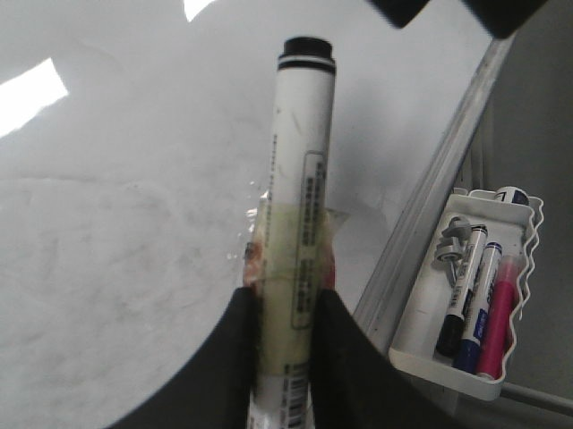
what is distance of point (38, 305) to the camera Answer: It's 0.142 meters away.
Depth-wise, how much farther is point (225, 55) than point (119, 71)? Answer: by 0.036 meters
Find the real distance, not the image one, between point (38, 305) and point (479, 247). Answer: About 0.392 meters, straight-line.
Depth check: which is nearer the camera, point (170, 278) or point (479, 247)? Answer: Point (170, 278) is nearer the lens.
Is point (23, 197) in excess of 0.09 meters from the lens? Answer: Yep.
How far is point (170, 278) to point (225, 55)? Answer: Straight line: 0.124 meters.
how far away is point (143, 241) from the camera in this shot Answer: Its depth is about 0.168 meters.
